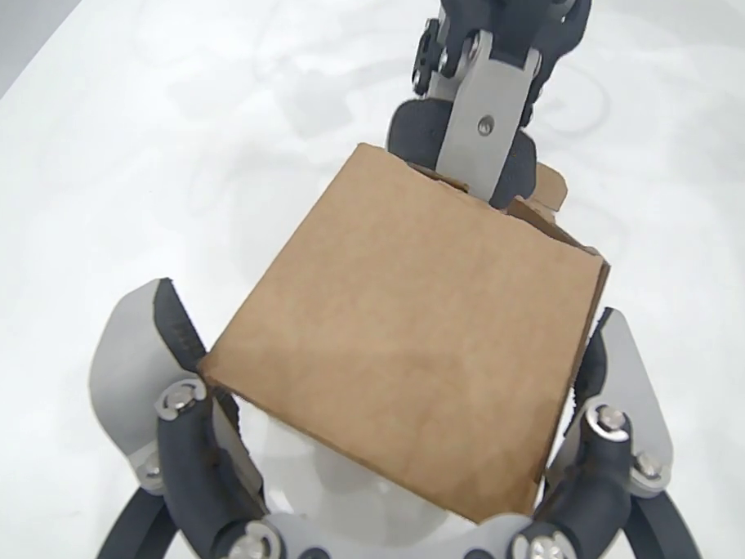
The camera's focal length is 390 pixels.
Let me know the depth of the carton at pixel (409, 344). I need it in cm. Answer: Its depth is about 9.4 centimetres.
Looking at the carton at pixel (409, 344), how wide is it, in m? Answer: 0.082 metres or so.
